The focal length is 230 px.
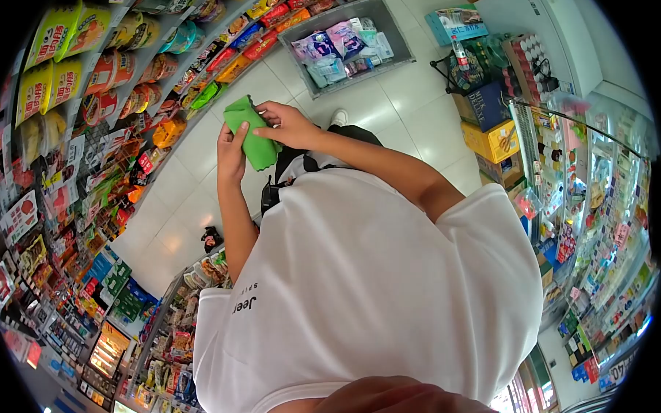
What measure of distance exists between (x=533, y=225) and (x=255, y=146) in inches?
87.14

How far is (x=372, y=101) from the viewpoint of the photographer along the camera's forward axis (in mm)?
1328

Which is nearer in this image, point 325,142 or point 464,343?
point 464,343

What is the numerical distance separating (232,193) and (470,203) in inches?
16.74

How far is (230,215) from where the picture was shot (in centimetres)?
42.7

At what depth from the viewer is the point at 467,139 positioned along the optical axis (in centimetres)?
135.4

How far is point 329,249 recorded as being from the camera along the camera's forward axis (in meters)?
0.241

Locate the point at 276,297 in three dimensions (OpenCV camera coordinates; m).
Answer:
(-0.058, 0.097, 0.223)

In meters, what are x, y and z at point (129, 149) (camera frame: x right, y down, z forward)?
(-1.283, -0.384, 0.968)

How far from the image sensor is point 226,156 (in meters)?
0.412

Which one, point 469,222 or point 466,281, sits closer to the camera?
point 466,281

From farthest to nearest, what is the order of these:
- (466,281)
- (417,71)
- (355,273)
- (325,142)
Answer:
(417,71) → (325,142) → (355,273) → (466,281)

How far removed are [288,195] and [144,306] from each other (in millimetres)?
3236

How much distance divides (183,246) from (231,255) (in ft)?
6.475

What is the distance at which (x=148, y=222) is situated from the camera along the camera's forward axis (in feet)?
5.555

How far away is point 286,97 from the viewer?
131.6cm

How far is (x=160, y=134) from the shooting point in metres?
1.060

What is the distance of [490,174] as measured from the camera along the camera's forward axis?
131.2cm

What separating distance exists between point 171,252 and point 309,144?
2326mm

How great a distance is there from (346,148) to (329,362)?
0.321m

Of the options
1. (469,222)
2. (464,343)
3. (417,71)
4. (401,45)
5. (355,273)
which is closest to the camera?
(464,343)

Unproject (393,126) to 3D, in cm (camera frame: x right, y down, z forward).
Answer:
(41.6, -53.1, 137.8)

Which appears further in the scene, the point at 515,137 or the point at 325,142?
the point at 515,137
